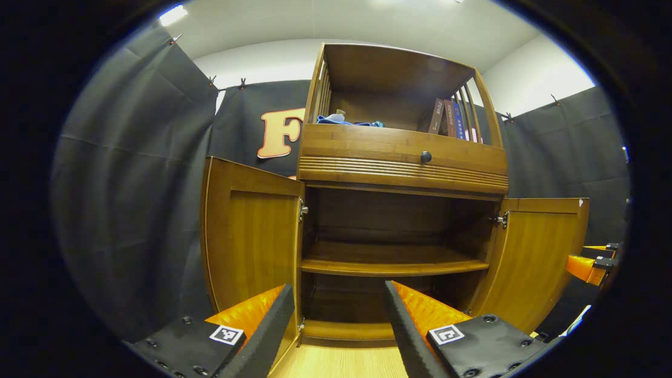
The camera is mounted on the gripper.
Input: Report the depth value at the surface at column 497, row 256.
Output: It's about 36.5 centimetres away.
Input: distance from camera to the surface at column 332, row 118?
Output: Around 56.0 centimetres.
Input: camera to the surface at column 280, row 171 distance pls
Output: Its depth is about 97.0 centimetres.
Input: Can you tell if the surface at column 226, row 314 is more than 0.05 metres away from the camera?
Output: Yes.
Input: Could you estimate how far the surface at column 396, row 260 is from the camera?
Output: Maybe 50.5 centimetres.
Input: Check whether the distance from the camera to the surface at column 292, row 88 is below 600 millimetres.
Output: No.
